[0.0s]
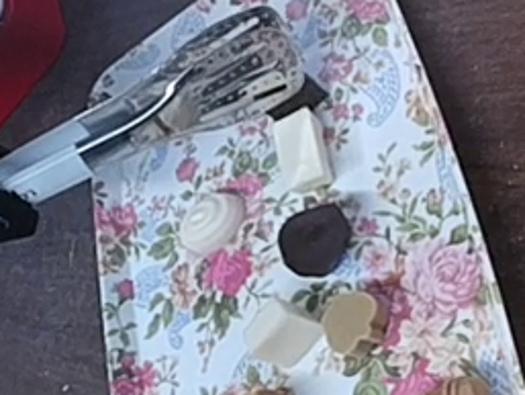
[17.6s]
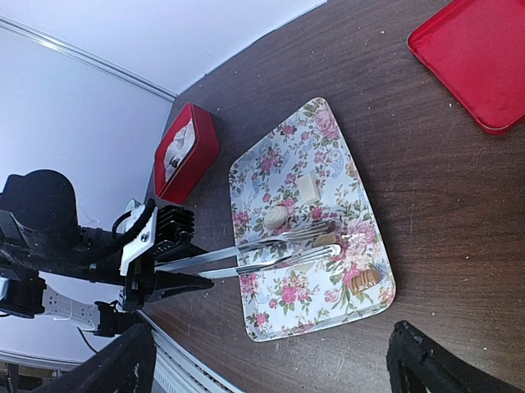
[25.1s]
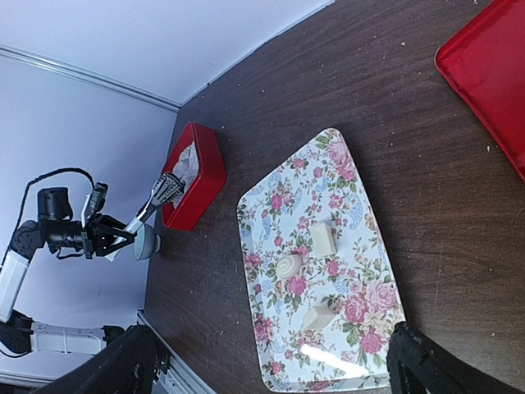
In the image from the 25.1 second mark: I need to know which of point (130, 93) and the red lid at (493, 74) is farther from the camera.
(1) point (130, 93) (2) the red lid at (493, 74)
(1)
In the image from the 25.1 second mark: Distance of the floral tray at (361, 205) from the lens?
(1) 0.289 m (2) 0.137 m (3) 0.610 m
(1)
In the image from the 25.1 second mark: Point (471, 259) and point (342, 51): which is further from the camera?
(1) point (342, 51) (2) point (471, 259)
(1)
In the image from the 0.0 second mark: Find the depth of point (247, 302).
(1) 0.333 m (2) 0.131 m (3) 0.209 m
(1)
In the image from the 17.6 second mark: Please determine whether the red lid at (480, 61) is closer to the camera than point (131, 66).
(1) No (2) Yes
(2)
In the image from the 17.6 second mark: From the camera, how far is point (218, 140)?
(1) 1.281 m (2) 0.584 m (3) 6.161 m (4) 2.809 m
(2)
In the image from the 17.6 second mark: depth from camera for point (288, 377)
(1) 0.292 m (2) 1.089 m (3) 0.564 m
(1)
